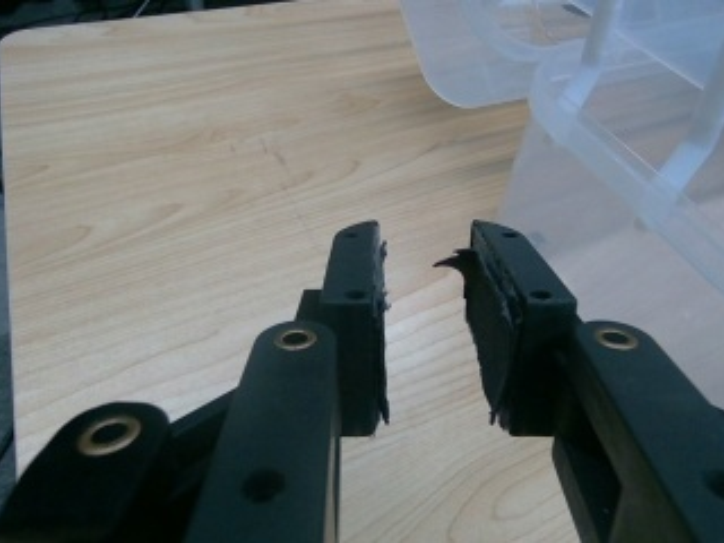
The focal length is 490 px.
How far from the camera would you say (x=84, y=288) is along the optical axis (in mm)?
258

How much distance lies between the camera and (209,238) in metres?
0.283

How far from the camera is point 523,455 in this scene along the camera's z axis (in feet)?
0.700

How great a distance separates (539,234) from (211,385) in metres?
0.178

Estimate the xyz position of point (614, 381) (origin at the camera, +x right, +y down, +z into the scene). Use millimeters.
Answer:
(34, 15, 64)

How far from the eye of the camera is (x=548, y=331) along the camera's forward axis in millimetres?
79

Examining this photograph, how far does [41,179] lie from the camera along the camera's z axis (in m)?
0.304

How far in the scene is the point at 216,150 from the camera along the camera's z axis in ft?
1.087

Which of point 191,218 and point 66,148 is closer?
point 191,218

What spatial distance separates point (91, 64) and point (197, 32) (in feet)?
0.297

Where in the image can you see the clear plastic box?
(704,170)

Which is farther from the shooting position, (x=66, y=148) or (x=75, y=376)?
(x=66, y=148)

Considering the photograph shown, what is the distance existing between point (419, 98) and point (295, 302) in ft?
0.705

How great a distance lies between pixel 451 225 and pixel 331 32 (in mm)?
249

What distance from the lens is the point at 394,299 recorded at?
0.263 m

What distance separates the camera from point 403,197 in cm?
31.3

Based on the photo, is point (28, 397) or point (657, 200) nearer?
point (657, 200)

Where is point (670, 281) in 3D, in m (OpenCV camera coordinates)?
(0.122, 0.004, 0.186)
